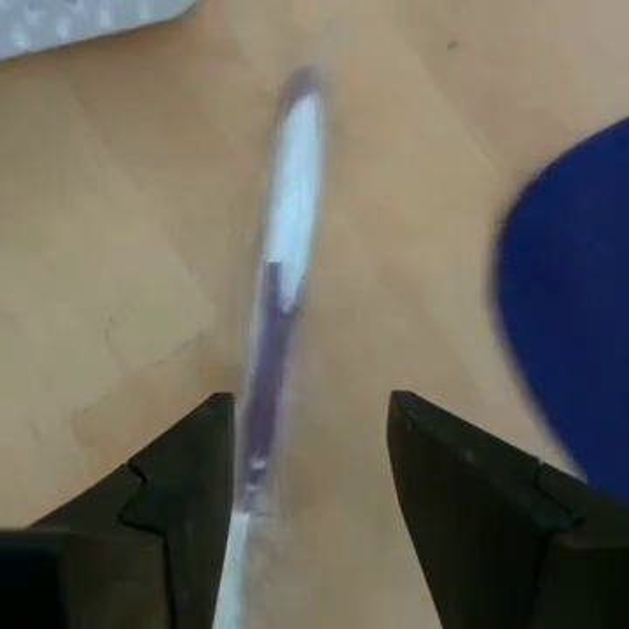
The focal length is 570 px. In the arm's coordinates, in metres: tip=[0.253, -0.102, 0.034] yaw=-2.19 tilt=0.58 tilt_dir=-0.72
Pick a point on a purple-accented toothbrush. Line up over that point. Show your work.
Purple-accented toothbrush: at (285, 229)
Where the gripper would land: (285, 420)
Offset right in the image ≈ 0.000 m
Offset up in the image ≈ 0.049 m
Image right, in the arm's axes = (cos(yaw), sin(yaw)) = (cos(-2.19), sin(-2.19)) = (-0.580, -0.814)
Image up, in the arm's axes = (-sin(yaw), cos(yaw)) = (0.814, -0.580)
Move = offset right × image right + offset up × image up = 0.000 × (-0.580, -0.814) + 0.049 × (0.814, -0.580) = (0.040, -0.028) m
Goal = tip + move = (0.253, -0.102) + (0.040, -0.028) = (0.293, -0.130) m
Distance to move = √(0.040² + (-0.028)²) = 0.049 m
Lined up already (within 0.02 m)? 0.049 ≥ 0.02, so no
